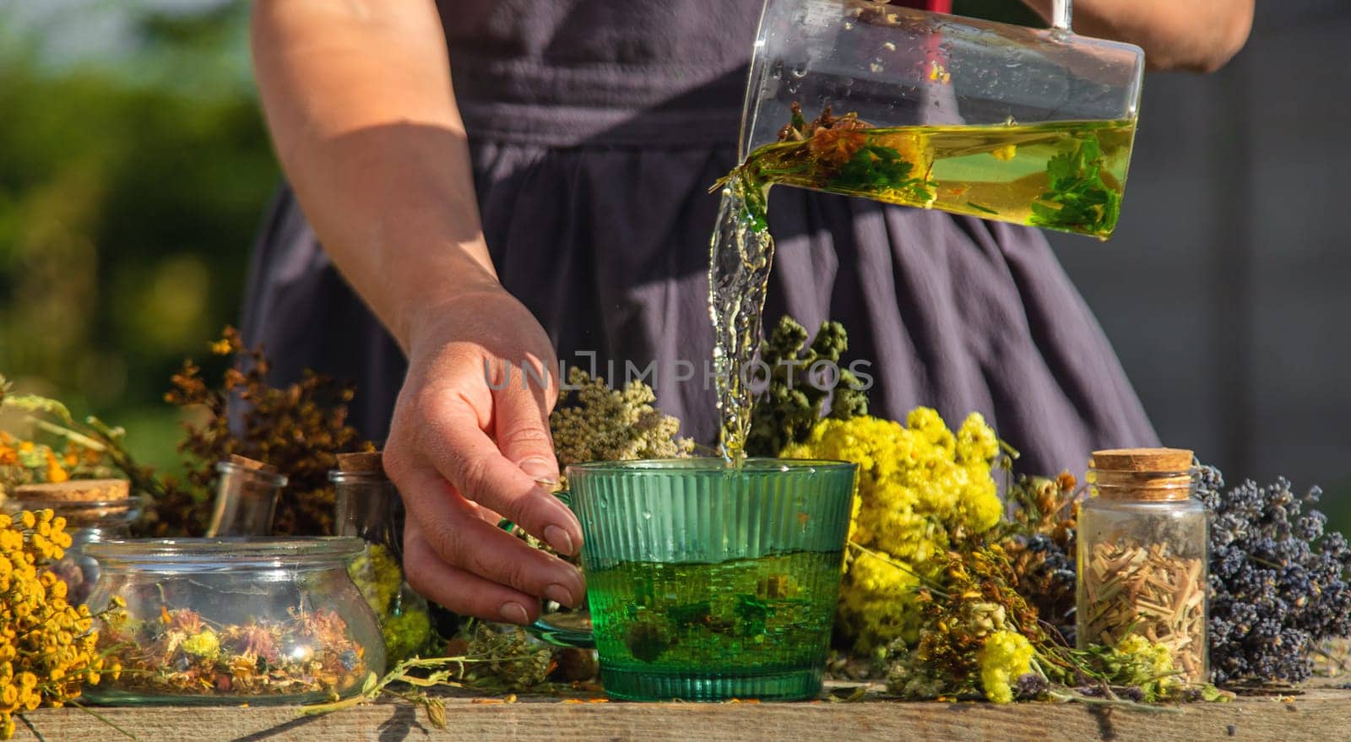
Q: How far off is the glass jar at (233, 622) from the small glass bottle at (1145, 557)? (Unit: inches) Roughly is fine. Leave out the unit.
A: 12
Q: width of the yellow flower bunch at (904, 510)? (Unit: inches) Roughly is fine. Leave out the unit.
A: 4
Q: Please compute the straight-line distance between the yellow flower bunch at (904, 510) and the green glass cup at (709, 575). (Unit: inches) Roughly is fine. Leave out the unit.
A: 4
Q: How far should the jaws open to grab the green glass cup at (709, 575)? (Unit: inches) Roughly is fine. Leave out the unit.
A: 4
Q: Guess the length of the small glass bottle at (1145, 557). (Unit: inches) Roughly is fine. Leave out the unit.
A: 3
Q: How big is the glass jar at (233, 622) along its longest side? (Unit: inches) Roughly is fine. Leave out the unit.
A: 4
